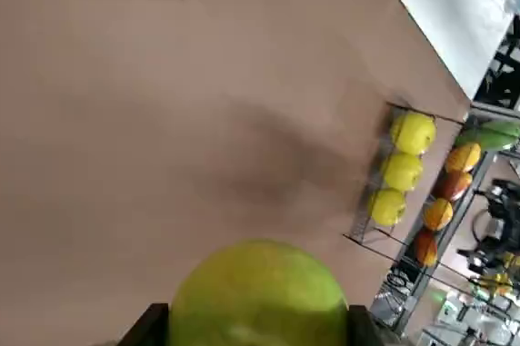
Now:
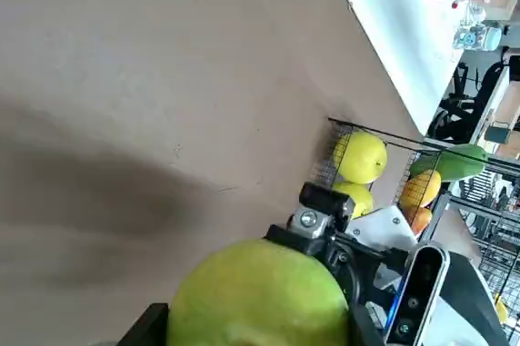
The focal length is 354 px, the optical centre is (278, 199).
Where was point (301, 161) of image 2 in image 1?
[365, 139]
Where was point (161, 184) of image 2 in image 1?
[274, 169]
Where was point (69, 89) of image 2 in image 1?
[229, 119]
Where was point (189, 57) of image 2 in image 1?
[293, 82]
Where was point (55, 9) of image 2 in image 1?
[224, 74]
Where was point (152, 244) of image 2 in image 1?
[268, 209]
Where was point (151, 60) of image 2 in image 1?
[271, 90]
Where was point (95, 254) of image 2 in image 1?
[237, 218]
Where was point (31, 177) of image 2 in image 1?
[210, 174]
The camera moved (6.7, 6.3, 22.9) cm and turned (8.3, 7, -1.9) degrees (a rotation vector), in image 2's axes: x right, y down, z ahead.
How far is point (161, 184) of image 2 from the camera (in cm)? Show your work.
In image 1: (274, 169)
Lens distortion: small
Corrected for the turn = (274, 169) rotated by (-8.3, -7, 1.9) degrees = (231, 220)
Disparity in x = 231 - 161 = 70 px
Pixels from centre = 231 - 278 = -47 px
Depth = (focal length × move right - pixels from centre × move ahead) / disparity = (354 × 6.7 - (-47) × 22.9) / 70 = (2371.8 - (-1076.3)) / 70 = 3448.1 / 70 = 49.3 cm
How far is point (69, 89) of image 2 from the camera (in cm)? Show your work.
In image 1: (229, 119)
Lens distortion: small
Corrected for the turn = (229, 119) rotated by (-8.3, -7, 1.9) degrees = (187, 168)
Disparity in x = 187 - 69 = 118 px
Pixels from centre = 187 - 278 = -91 px
Depth = (focal length × move right - pixels from centre × move ahead) / disparity = (354 × 6.7 - (-91) × 22.9) / 118 = (2371.8 - (-2083.9)) / 118 = 4455.7 / 118 = 37.8 cm
